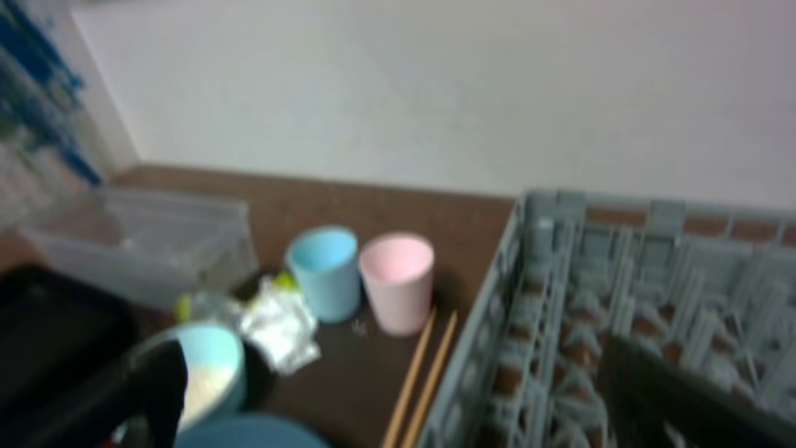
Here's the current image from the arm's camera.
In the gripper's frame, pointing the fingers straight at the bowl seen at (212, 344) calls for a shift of 18 centimetres left and 21 centimetres down.
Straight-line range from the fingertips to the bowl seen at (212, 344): 37 centimetres.
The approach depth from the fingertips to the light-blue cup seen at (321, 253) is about 34 centimetres.
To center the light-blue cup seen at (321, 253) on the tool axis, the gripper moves 9 centimetres left and 15 centimetres down.
